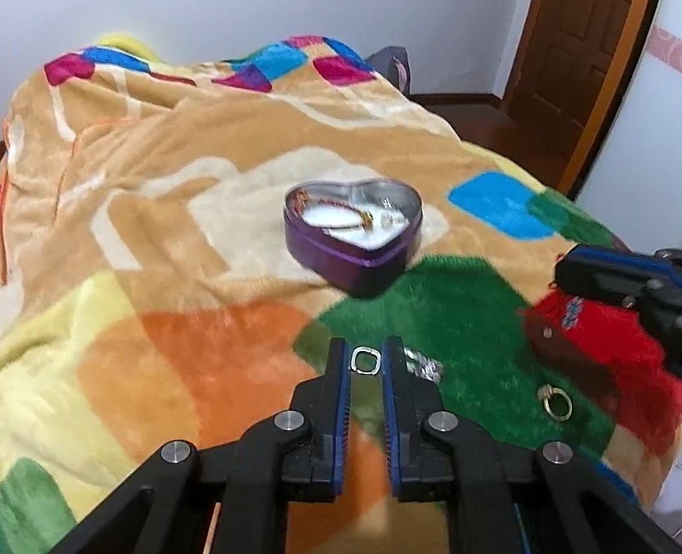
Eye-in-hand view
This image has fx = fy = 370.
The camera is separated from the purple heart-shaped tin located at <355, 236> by 23.4 centimetres.
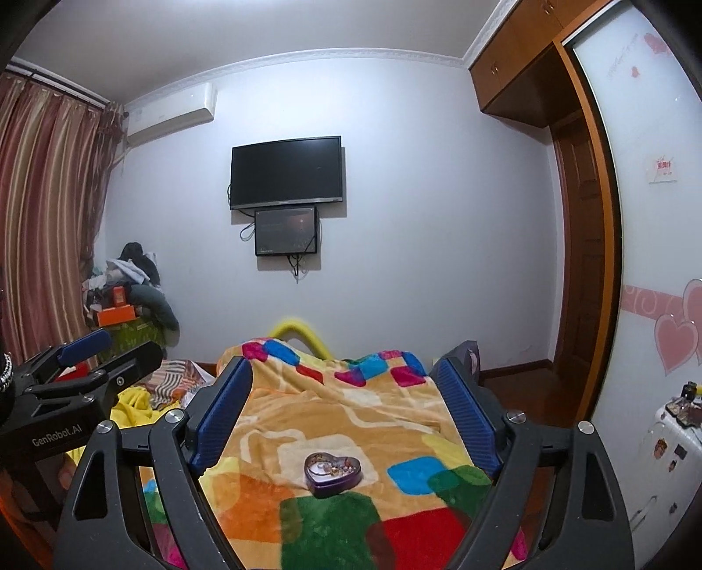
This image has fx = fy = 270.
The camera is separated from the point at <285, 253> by 161.5 centimetres.
